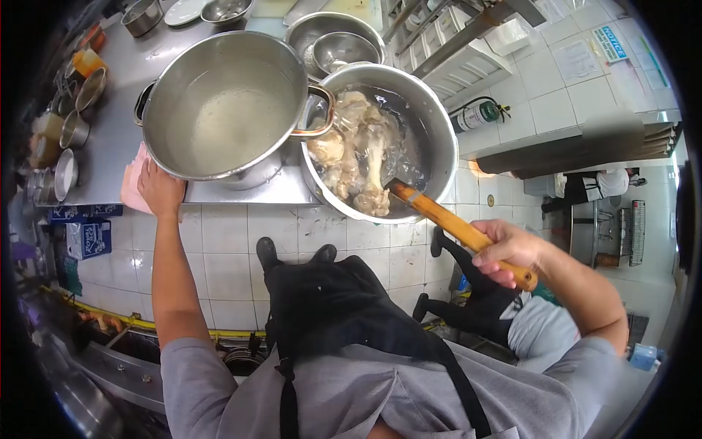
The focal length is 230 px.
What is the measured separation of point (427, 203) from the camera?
35.8 cm

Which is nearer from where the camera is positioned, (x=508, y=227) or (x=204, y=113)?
(x=508, y=227)

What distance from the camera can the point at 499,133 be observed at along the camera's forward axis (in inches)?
47.43

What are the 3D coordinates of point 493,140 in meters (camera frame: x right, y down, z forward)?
(0.984, -0.525, 1.263)

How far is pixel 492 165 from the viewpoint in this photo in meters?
1.789

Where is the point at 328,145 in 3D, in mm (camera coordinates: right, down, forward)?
(-40, -123, 372)

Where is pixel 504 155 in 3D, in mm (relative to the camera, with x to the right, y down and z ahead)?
(1510, -597, 1782)

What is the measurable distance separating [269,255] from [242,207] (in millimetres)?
324

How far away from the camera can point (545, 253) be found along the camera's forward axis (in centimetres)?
23.3

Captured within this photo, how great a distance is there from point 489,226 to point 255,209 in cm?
121.0

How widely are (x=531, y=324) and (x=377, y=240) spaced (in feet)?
3.512

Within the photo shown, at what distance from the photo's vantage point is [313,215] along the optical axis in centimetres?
132.7

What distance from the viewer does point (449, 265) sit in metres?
1.686

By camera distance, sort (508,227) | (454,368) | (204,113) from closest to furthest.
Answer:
(454,368)
(508,227)
(204,113)

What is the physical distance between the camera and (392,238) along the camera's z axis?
151.3 cm

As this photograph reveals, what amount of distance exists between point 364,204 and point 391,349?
0.238 m

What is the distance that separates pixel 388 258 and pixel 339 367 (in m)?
1.326

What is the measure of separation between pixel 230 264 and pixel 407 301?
4.075 feet

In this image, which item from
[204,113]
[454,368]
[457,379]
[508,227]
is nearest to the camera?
[457,379]

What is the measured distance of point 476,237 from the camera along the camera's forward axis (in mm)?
294

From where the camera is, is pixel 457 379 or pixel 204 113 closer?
pixel 457 379

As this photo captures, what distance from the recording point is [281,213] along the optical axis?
1.287m

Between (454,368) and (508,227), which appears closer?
(454,368)
